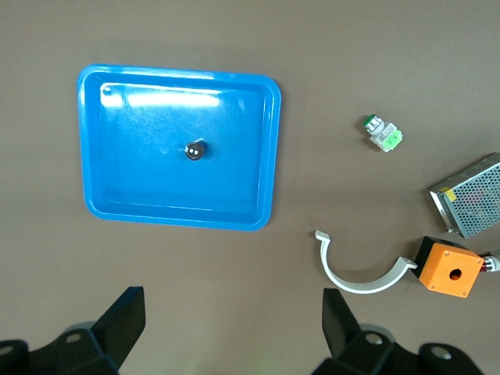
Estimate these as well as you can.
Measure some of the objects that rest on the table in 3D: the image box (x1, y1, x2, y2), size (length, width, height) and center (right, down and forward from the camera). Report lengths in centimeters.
orange control box: [413, 237, 484, 298]; [8.4, 8.3, 6.5]; [34.8, 13.5, 53.8] cm
blue plastic tray: [77, 65, 280, 230]; [33.0, 26.0, 2.9]; [-12.1, -6.3, 52.4] cm

